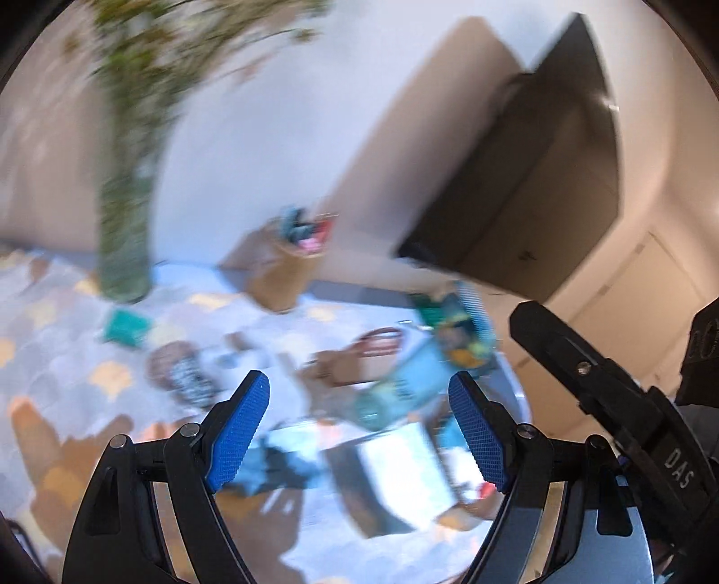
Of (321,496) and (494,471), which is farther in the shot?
(321,496)

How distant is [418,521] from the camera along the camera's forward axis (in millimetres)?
228

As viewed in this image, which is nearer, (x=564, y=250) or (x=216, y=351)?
(x=216, y=351)

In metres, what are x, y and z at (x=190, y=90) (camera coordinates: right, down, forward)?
(-0.186, -0.235, 0.199)

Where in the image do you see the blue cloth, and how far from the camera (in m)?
[279, 463], 0.241 m

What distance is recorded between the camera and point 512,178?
354 millimetres

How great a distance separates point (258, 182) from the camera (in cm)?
33.5

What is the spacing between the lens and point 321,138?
1.044 ft

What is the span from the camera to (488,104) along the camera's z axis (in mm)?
335

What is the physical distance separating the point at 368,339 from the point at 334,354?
0.09 meters

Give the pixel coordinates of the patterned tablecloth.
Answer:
(54, 315)

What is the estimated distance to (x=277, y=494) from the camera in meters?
0.23

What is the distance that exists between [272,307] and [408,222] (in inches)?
11.44

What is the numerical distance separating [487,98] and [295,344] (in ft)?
1.64

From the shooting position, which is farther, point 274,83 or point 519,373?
point 519,373

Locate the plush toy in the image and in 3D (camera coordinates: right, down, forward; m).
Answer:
[184,373], at (-0.179, 0.077, 0.241)

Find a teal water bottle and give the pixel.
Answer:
(427, 364)

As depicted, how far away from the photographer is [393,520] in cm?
22.9

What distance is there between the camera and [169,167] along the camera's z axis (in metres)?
0.26

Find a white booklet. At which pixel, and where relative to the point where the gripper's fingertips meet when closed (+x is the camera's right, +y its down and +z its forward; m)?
[405,467], offset (0.055, 0.155, 0.138)

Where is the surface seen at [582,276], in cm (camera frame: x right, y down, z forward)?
(131.9, -13.5, 121.6)

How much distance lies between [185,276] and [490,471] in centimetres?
43.4
